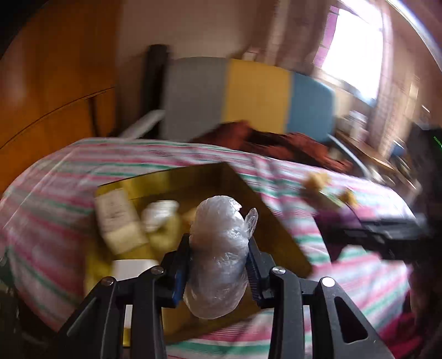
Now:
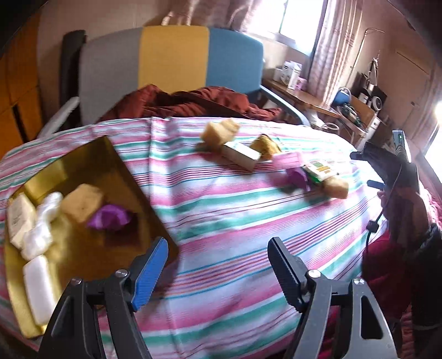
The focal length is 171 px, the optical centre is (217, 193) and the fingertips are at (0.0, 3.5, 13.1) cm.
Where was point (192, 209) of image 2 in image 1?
[304, 243]
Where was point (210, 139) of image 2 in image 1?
[310, 187]
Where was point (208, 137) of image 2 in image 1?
[309, 185]
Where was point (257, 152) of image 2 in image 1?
[342, 202]
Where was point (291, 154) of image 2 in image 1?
[366, 208]
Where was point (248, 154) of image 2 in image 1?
[338, 203]
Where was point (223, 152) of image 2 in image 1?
[319, 199]
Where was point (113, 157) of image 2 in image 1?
[233, 184]
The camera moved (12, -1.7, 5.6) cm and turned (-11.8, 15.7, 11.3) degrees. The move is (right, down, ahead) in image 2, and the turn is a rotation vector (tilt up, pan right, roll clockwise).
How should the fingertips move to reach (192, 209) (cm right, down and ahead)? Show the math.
Match in image 1: (304, 243)
Lens distortion: too large to triangulate
Depth by eye ≈ 25.2 cm
Right of the camera = (x - centre x) · depth / focal length = (192 - 217) · 25.2 / 171 = -3.7 cm
Down from the camera = (y - centre y) · depth / focal length = (209 - 193) · 25.2 / 171 = 2.4 cm
Offset = (right, down, depth) - fingertips = (-3.7, 2.4, 25.2) - (0.0, 3.5, 13.1) = (-3.7, -1.1, 12.1) cm
Between the fingers? no
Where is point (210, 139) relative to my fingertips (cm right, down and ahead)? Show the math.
Match in image 1: (310, 187)
Lens distortion: too large to triangulate
Depth by eye ≈ 34.5 cm
Right of the camera ≈ -1.4 cm
Down from the camera ≈ -11.2 cm
Offset = (right, down, depth) - fingertips = (-1.4, -11.2, 34.5) - (0.0, 3.5, 13.1) = (-1.4, -14.7, 21.4) cm
Between the fingers? no
